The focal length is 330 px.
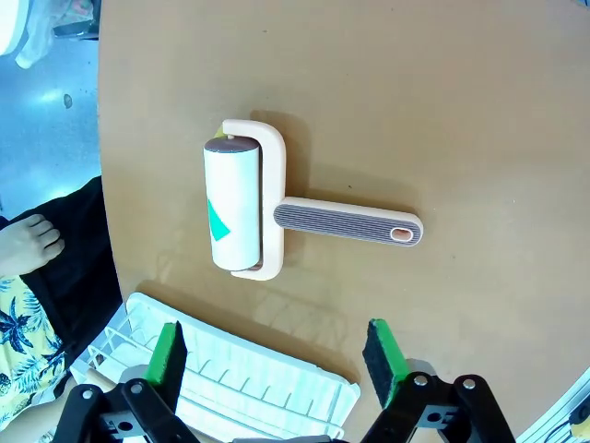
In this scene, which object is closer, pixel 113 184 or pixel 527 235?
pixel 527 235

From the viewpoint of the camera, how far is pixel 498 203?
0.20 meters

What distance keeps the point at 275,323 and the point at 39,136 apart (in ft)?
6.30

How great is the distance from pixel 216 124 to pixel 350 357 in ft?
0.87

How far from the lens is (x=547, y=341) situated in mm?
239

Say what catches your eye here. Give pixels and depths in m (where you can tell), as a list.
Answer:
- table [461,110]: 0.186 m
- lint roller [267,213]: 0.245 m
- wire rack [230,375]

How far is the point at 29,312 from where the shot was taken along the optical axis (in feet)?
1.58

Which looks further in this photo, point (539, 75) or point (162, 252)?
point (162, 252)

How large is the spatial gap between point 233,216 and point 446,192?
15.1 centimetres

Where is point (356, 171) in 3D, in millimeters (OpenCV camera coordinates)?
(43, -40, 233)

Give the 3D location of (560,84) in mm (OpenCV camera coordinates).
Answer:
(169, -91, 150)

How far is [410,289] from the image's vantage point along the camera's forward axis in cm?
26.6

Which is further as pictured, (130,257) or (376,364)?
(130,257)

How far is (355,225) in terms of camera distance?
0.23 meters

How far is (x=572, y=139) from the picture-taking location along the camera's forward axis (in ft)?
0.53

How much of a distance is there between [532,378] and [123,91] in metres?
0.50

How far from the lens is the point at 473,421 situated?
0.239ft

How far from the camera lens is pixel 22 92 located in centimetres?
135.7
